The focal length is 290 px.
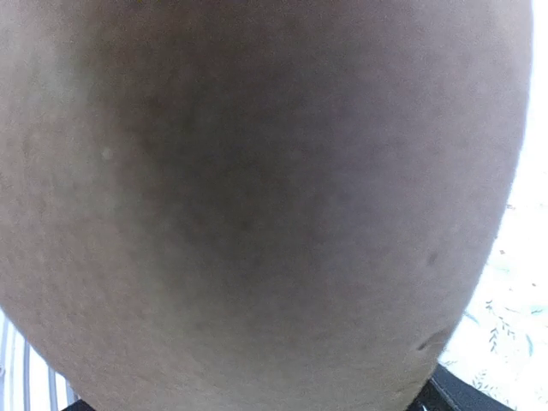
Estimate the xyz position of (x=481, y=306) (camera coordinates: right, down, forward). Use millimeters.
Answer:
(182, 90, 202)

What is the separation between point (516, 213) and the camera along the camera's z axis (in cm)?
29.0

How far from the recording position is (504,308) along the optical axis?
196mm

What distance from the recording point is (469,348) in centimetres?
17.5

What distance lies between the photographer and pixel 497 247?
0.824 ft

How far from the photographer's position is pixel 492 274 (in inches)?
8.91

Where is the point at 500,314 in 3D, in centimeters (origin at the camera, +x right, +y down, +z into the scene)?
(20.0, 9.8, 19.2)

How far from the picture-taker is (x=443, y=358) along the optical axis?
17.2 cm

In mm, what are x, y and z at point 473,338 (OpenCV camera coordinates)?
(159, 108, 180)

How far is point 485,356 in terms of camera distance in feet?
0.546

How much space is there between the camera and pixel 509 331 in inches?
6.99

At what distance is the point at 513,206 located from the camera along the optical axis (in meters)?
0.302
